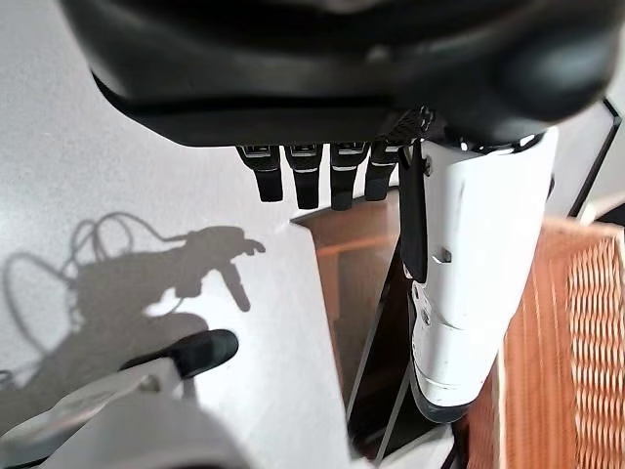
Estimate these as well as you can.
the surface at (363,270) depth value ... 26.7 in
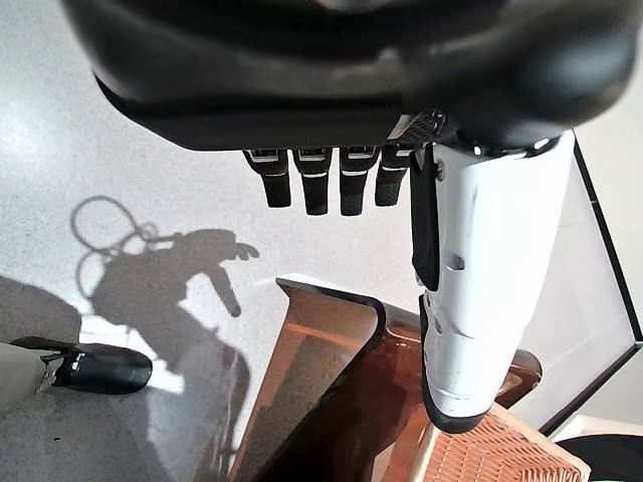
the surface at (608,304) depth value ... 51.1 in
